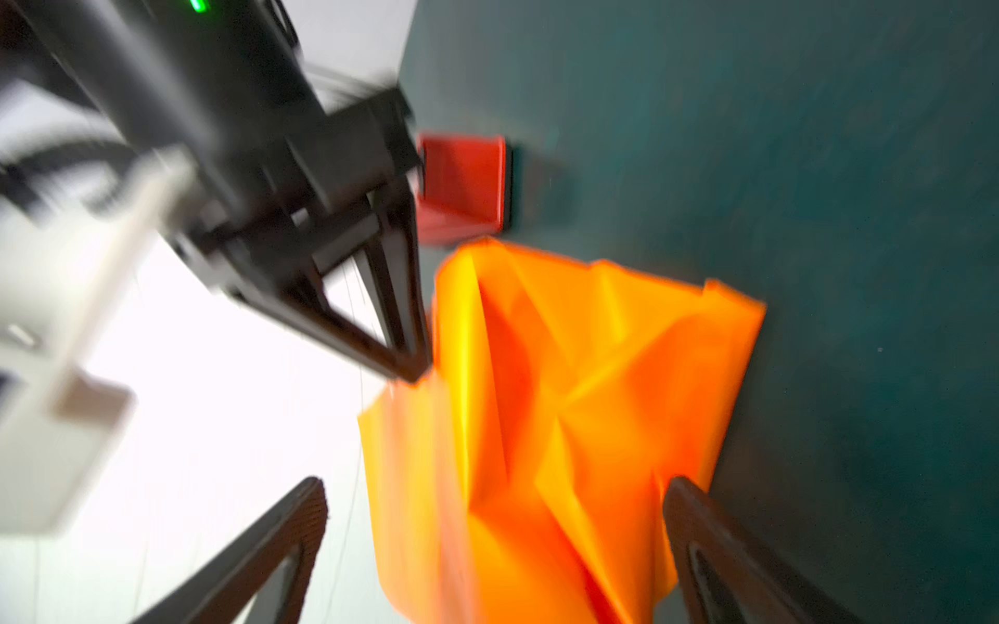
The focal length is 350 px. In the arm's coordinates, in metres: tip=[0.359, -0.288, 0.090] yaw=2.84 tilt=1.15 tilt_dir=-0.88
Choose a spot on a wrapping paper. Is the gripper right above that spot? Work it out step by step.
Wrapping paper: at (487, 527)
Going straight down, the gripper lands at: (577, 479)
Error right in the picture ≈ -0.015 m
Error up in the picture ≈ -0.014 m
Picture right, in the arm's axes = (cos(yaw), sin(yaw)) = (cos(2.84), sin(2.84)) = (-0.955, 0.297)
Picture up, in the arm's axes = (-sin(yaw), cos(yaw)) = (-0.297, -0.955)
Move = error right * picture right + error up * picture up = -0.015 * (-0.955, 0.297) + (-0.014) * (-0.297, -0.955) = (0.018, 0.009) m
Goal = tip + move = (0.359, -0.288) + (0.018, 0.009) = (0.377, -0.279) m
Length of the move = sqrt(0.018^2 + 0.009^2) = 0.02012 m
Lined up (within 0.02 m)? 0.02012 >= 0.02, so no
